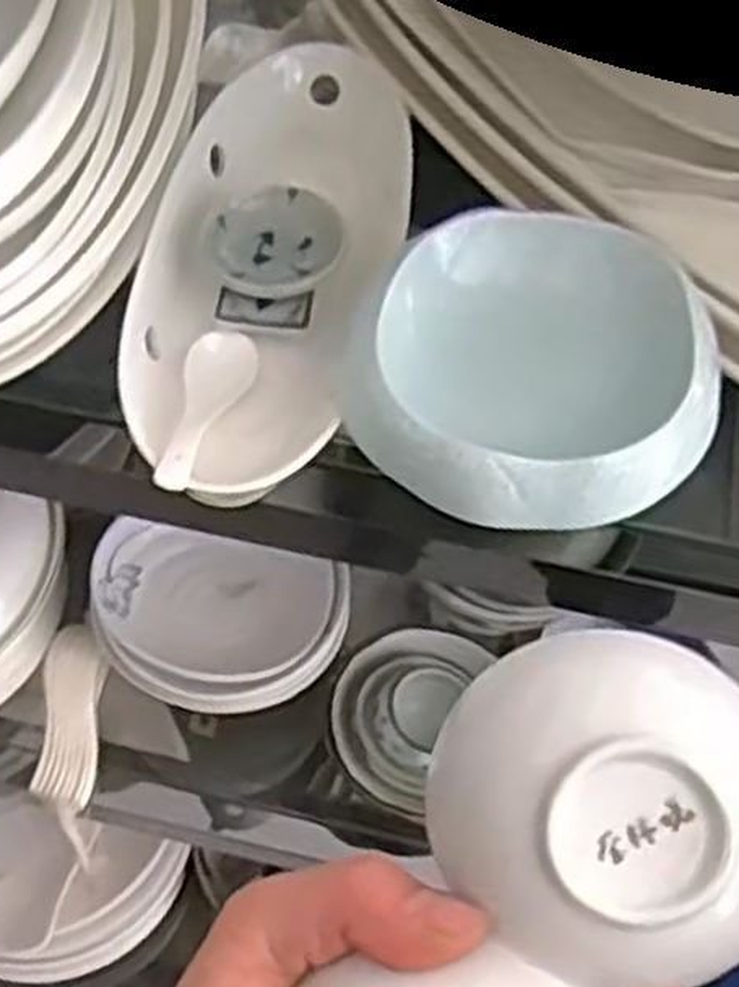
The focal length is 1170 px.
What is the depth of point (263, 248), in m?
0.67
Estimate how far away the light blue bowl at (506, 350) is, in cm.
60.2
